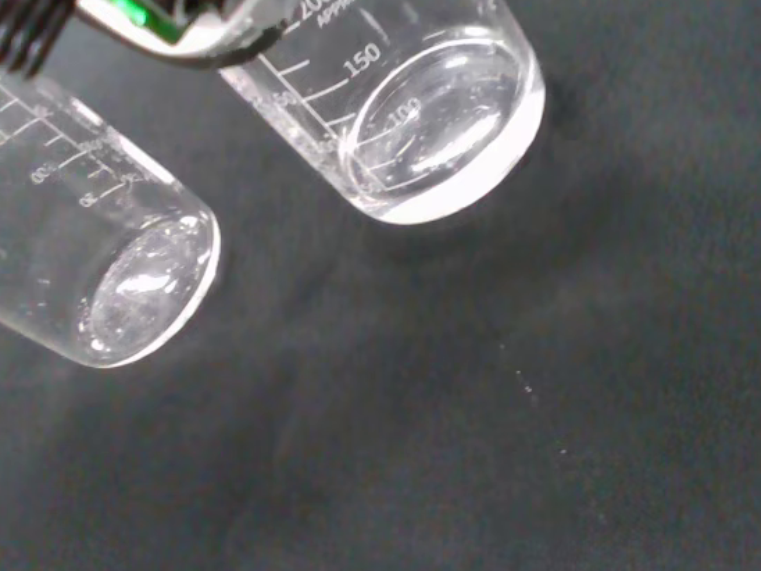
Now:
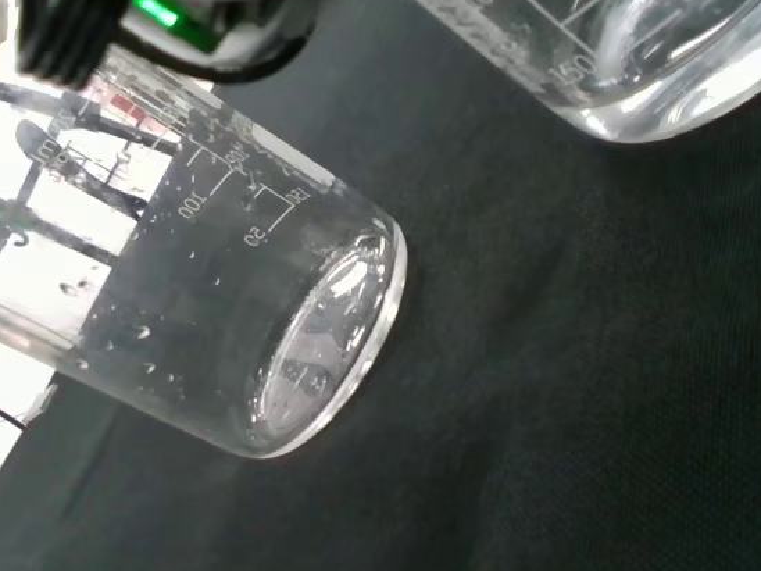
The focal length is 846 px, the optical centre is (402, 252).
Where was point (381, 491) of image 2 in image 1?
[209, 395]
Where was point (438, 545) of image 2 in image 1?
[254, 427]
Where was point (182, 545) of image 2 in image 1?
[19, 423]
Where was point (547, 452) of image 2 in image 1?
[323, 382]
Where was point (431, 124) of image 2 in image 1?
[232, 132]
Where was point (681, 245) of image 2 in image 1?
[402, 281]
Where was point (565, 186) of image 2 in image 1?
[339, 223]
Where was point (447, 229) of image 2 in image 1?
[252, 226]
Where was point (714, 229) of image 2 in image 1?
[419, 277]
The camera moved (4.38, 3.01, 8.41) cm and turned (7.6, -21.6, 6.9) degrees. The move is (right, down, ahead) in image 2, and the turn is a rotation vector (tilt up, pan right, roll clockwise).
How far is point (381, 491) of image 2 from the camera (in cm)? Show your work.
In image 1: (209, 395)
Lens distortion: small
With the camera's turn undone = (209, 395) rotated by (-7.6, 21.6, -6.9) degrees = (557, 516)
Disparity in x = 557 - 381 = 176 px
Pixels from centre = 557 - 402 = 155 px
Depth = (focal length * move right - pixels from centre * move ahead) / disparity = (846 * 4.38 - 155 * 8.41) / 176 = (3705.48 - 1303.55) / 176 = 2401.93 / 176 = 13.6 cm
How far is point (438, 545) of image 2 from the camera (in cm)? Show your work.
In image 1: (254, 427)
Lens distortion: small
With the camera's turn undone = (254, 427) rotated by (-7.6, 21.6, -6.9) degrees = (608, 549)
Disparity in x = 608 - 438 = 170 px
Pixels from centre = 608 - 402 = 206 px
Depth = (focal length * move right - pixels from centre * move ahead) / disparity = (846 * 4.38 - 206 * 8.41) / 170 = (3705.48 - 1732.46) / 170 = 1973.02 / 170 = 11.6 cm
